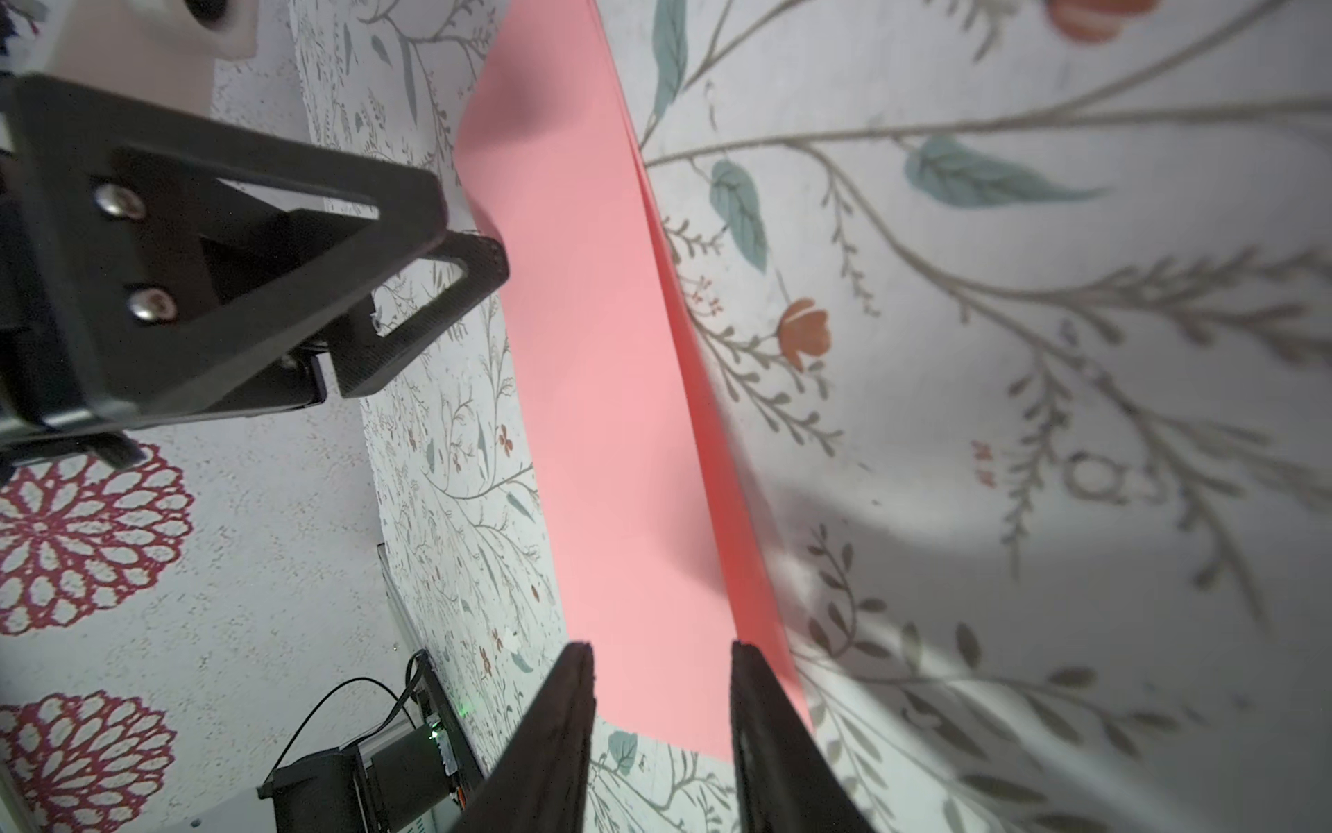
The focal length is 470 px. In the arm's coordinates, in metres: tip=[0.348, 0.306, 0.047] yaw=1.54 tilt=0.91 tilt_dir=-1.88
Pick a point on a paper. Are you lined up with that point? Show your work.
Paper: at (598, 359)
Spot straight below the gripper: (735, 619)
Error right in the image: about -0.058 m
Error up in the image: about 0.050 m
Image right, in the arm's axes = (cos(yaw), sin(yaw)) = (cos(1.54), sin(1.54)) = (0.031, 1.000)
Image up, in the arm's axes = (-sin(yaw), cos(yaw)) = (-1.000, 0.031)
Move = error right * image right + error up * image up = -0.058 * (0.031, 1.000) + 0.050 * (-1.000, 0.031) = (-0.052, -0.056) m
New position = tip + move = (0.348, 0.306) + (-0.052, -0.056) = (0.296, 0.250) m
Distance to move = sqrt((-0.052)^2 + (-0.056)^2) = 0.076 m
Lined up (within 0.02 m)? 0.076 >= 0.02, so no
